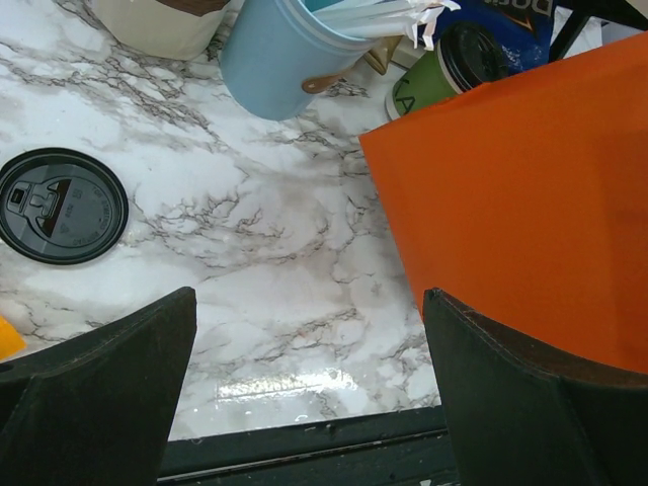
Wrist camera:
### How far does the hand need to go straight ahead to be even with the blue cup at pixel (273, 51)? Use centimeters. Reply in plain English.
Ignoring sideways offset, the blue cup at pixel (273, 51) is ahead of the fingertips along the gripper's pointing direction by 25.0 centimeters.

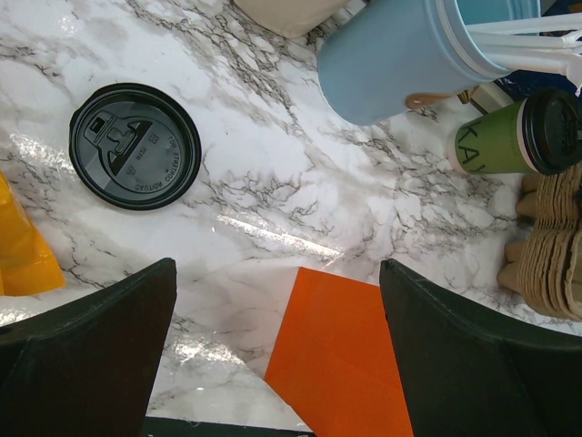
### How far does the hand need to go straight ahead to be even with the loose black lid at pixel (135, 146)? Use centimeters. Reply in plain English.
Ignoring sideways offset, the loose black lid at pixel (135, 146) is ahead of the fingertips along the gripper's pointing direction by 13.8 centimeters.

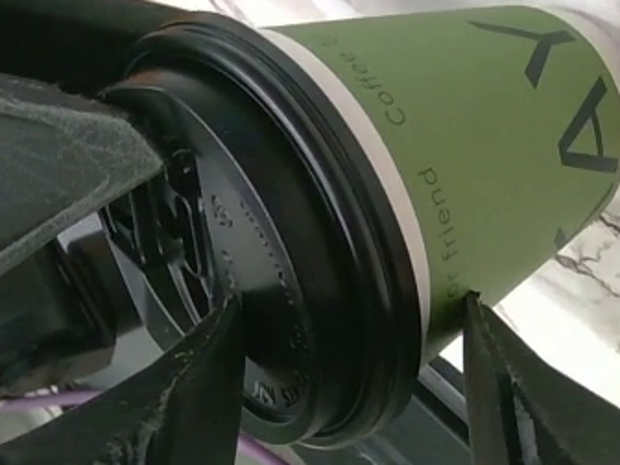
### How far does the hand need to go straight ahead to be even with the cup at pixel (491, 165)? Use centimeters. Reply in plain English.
Ignoring sideways offset, the cup at pixel (491, 165) is ahead of the fingertips along the gripper's pointing direction by 1.7 centimeters.

